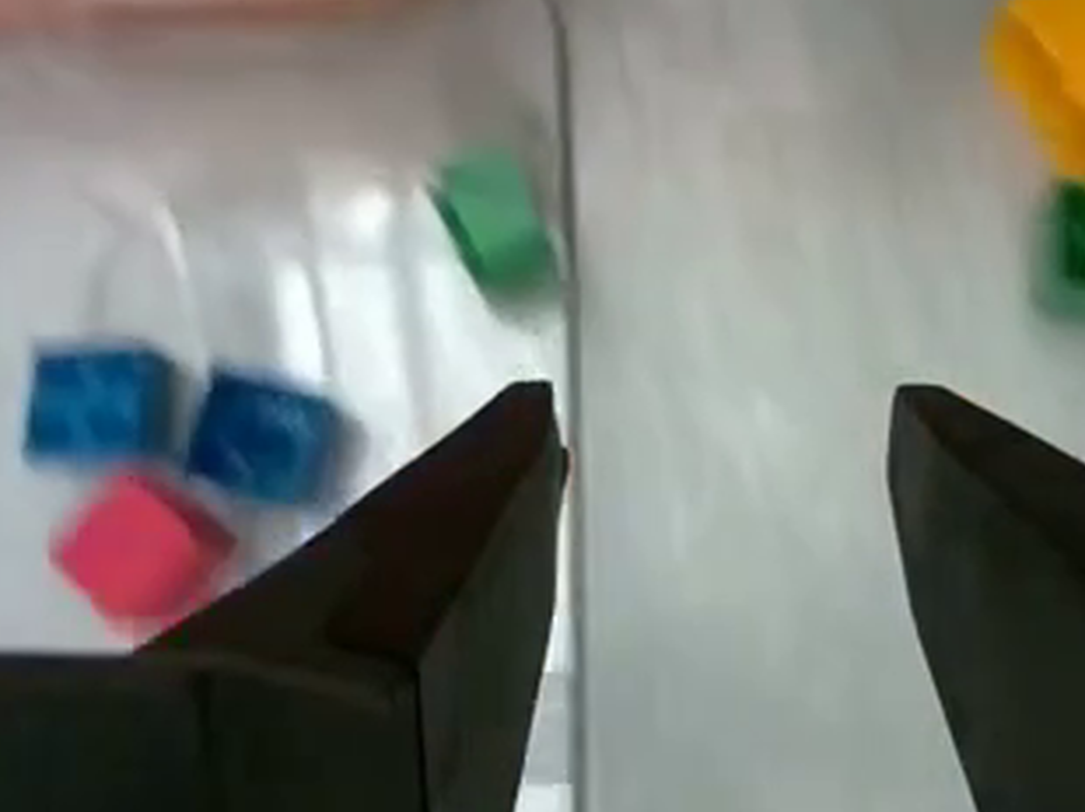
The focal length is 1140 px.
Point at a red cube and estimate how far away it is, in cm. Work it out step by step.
Location: (134, 544)
Endpoints: (91, 605), (194, 501)
Apparent size = sqrt((194 - 91)**2 + (605 - 501)**2) = 146 px
True size ~ 3.4 cm
Distance = focal length * true size / apparent size = 1140 * 3.4 / 146 = 26.5 cm
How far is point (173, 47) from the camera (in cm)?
36.6
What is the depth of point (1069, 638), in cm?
7.1
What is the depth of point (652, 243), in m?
0.332
